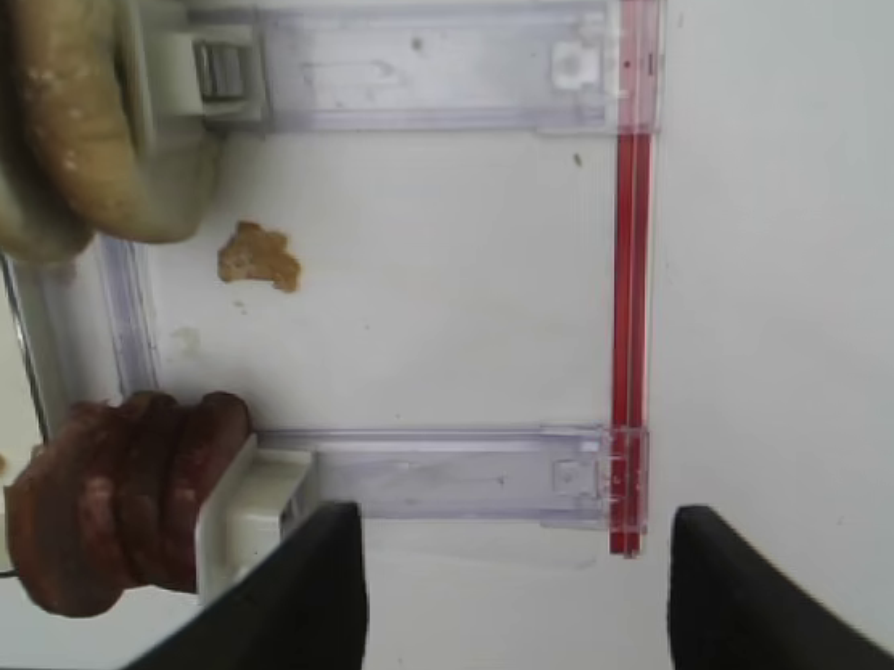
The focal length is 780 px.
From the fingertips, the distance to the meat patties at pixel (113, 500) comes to 5.8 in.
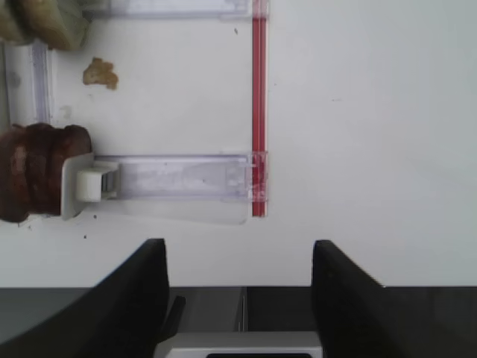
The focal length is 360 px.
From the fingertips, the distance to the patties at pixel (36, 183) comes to 6.6 in.
